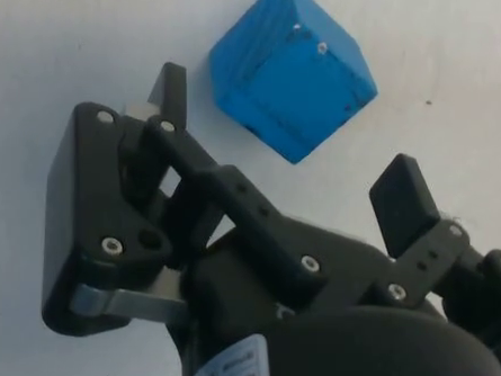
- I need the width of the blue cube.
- Something like 6.7 centimeters.
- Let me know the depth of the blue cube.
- Estimated at 27.4 centimeters.
